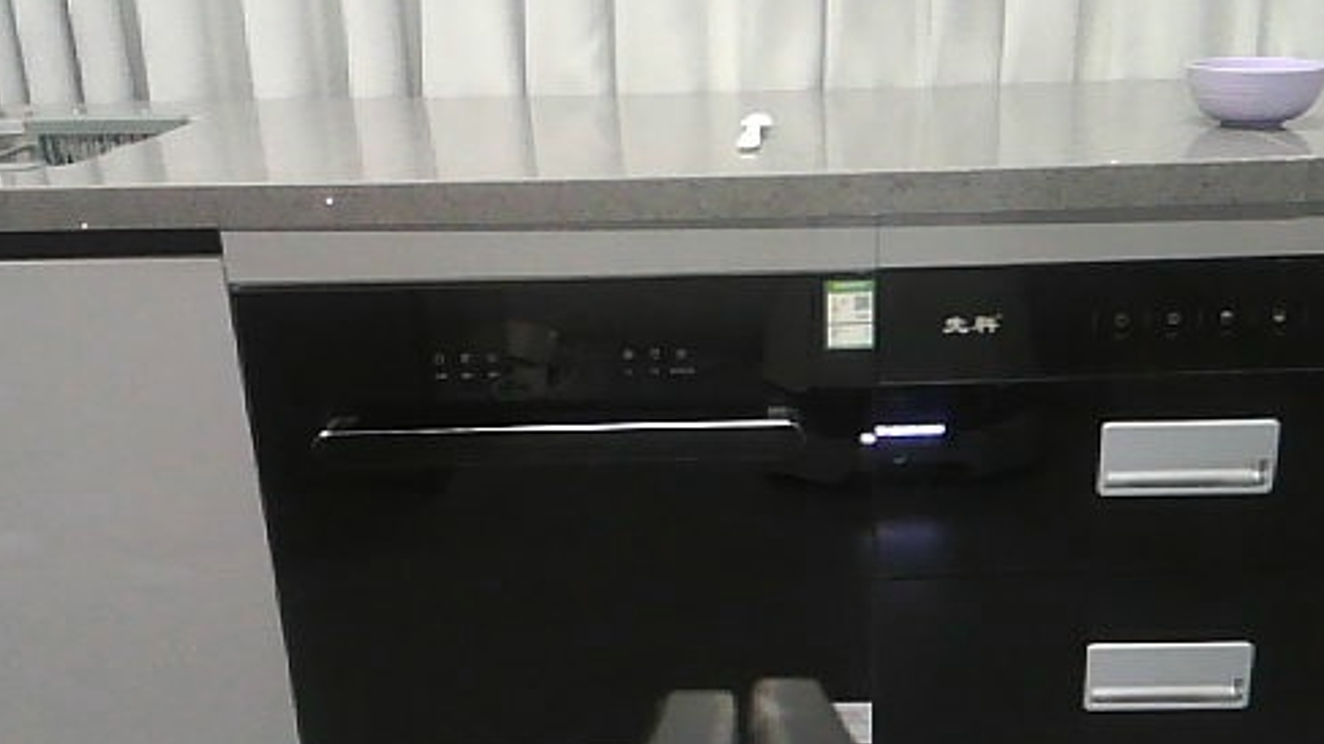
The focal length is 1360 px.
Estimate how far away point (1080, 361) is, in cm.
124.8
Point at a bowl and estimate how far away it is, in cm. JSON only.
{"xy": [1243, 91], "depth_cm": 128.3}
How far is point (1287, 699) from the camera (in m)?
1.38
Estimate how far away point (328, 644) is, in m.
1.35
